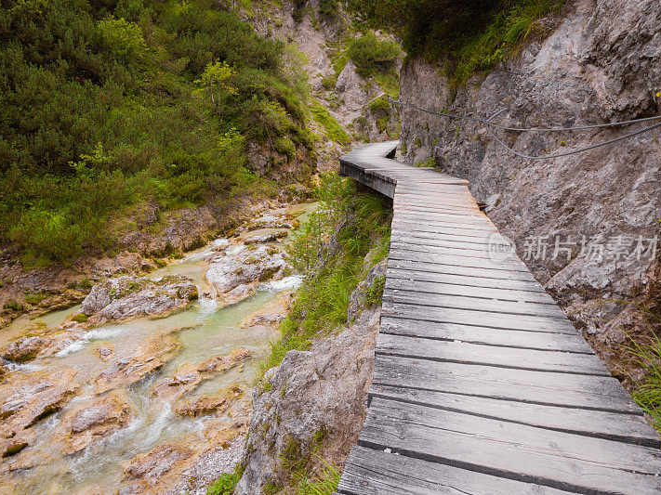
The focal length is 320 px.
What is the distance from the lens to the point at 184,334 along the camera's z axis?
8235mm

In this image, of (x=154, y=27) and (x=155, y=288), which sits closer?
(x=155, y=288)

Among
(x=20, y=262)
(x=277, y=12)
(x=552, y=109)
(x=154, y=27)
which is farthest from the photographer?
(x=277, y=12)

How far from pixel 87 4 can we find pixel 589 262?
24014 millimetres

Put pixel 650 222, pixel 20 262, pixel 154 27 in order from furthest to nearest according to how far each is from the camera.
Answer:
pixel 154 27, pixel 20 262, pixel 650 222

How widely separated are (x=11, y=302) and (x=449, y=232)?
37.5 feet

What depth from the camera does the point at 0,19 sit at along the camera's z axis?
12405 millimetres

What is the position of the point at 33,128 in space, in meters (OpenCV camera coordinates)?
(-10.55, -4.23, 11.26)

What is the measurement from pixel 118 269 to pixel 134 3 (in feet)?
55.8

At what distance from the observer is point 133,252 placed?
37.7ft

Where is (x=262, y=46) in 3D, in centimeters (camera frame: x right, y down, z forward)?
(-476, -1401, 2251)

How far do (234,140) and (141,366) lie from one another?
1349cm

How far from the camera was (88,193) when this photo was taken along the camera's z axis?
1124 centimetres

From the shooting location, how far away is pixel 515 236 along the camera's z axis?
16.2ft

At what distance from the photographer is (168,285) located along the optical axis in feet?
32.5

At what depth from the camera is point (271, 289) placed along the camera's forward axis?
1069 cm

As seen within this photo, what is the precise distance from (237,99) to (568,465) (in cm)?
2161

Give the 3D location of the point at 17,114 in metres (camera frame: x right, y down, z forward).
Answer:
(-10.94, -4.64, 11.04)

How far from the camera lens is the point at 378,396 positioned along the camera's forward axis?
1992mm

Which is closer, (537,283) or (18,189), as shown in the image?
(537,283)

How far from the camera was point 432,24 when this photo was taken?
7.89 m

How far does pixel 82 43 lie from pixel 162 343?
15748mm
